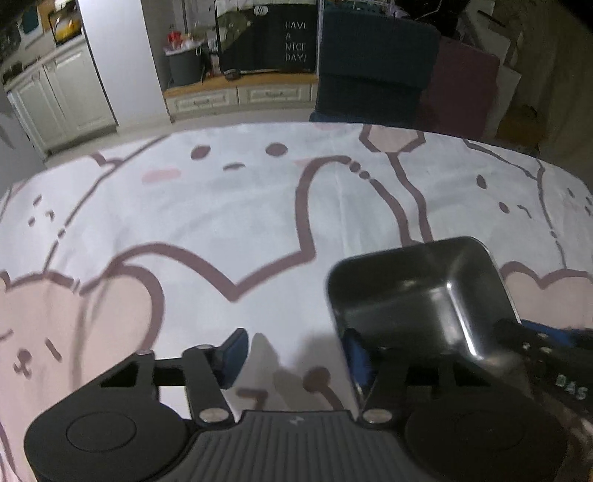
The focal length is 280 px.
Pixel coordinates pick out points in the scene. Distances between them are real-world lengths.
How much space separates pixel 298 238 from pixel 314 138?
0.147 m

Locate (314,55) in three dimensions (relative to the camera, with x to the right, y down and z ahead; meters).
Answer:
(0.119, -1.350, 1.342)

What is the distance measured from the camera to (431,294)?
191 mm

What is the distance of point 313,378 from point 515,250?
0.248 metres

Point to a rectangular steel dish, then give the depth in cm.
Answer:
(414, 292), 19.3 cm

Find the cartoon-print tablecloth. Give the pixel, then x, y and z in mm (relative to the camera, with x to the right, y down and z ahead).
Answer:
(208, 207), at (-81, -59, 244)

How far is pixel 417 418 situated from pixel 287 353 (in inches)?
5.27

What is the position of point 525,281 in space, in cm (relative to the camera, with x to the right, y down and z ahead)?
(23.5, 1.0, 21.1)

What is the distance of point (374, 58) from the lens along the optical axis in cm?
66.1

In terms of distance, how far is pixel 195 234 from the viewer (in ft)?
0.752

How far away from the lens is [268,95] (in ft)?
5.078

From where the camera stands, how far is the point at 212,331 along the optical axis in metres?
0.189

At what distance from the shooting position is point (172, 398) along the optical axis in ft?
0.533

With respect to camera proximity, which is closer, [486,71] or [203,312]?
[203,312]

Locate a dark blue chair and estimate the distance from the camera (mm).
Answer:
[374,74], 718 mm

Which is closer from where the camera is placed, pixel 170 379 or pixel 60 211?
pixel 170 379

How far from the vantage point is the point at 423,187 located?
0.263 meters

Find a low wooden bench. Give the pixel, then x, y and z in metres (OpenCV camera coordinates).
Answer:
[241,83], at (-0.345, -1.190, 1.447)

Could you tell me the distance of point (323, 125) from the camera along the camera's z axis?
0.310 m

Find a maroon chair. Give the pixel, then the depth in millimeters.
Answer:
[463,85], 1214 millimeters

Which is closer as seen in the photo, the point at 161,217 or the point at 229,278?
the point at 229,278

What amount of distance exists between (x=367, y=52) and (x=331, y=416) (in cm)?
95.4
